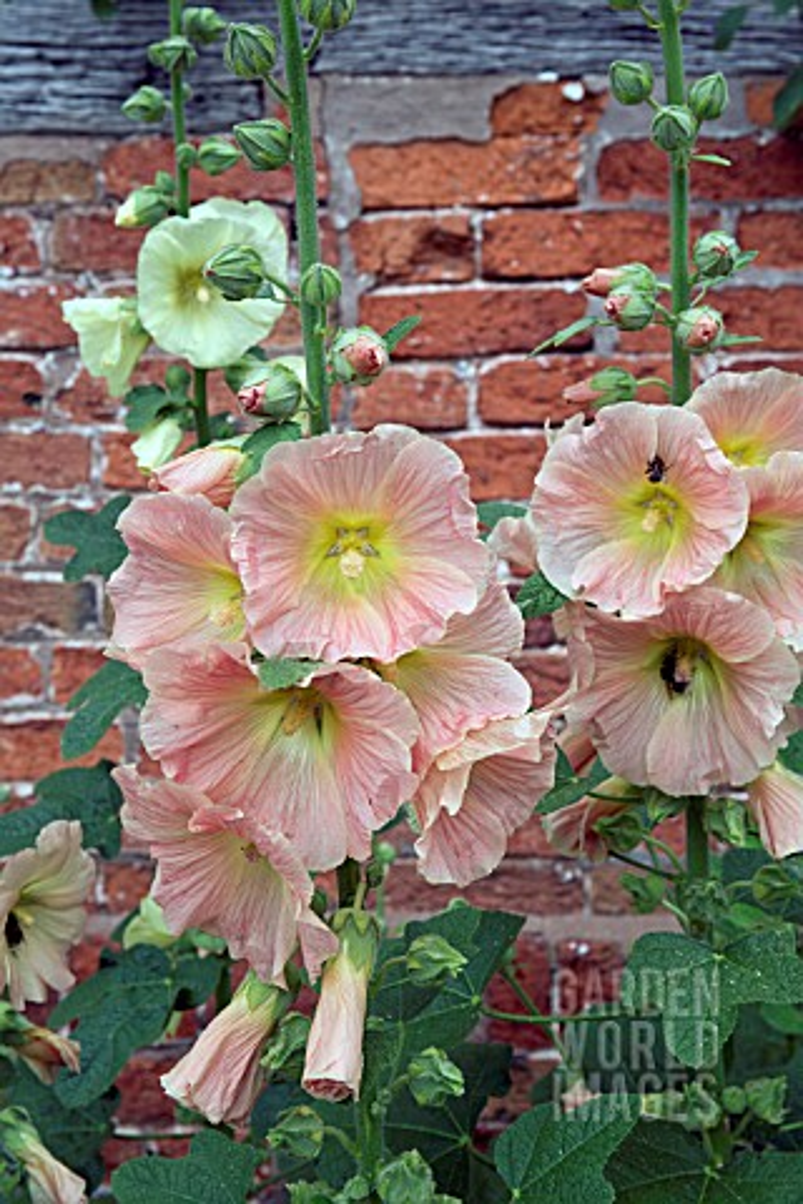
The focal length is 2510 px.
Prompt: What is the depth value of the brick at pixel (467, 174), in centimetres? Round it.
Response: I'd say 231 cm.

